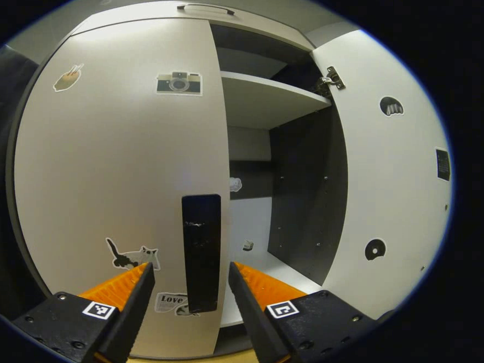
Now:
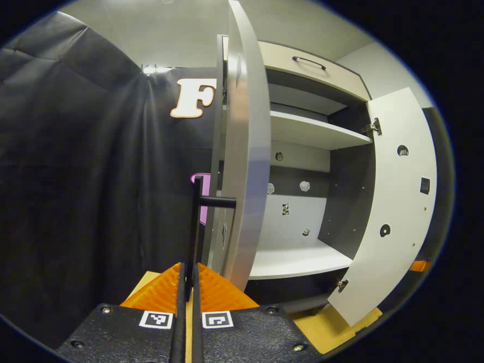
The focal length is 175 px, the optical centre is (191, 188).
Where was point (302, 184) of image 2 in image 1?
[231, 182]
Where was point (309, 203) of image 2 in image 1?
[245, 208]
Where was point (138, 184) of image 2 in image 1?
hidden
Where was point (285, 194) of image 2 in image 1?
hidden
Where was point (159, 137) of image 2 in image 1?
hidden
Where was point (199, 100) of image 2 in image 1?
hidden
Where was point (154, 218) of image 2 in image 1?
hidden
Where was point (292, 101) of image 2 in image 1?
hidden
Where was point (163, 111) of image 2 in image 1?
hidden
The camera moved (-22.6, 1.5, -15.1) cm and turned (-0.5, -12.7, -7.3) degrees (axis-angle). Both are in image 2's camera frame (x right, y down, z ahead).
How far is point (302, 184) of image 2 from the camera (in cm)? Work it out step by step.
Same point in image 1: (231, 182)
Lens distortion: too large to triangulate
Estimated depth ≈ 57.8 cm
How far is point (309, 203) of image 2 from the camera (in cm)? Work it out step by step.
Same point in image 1: (245, 208)
Lens distortion: too large to triangulate
Estimated depth ≈ 58.1 cm
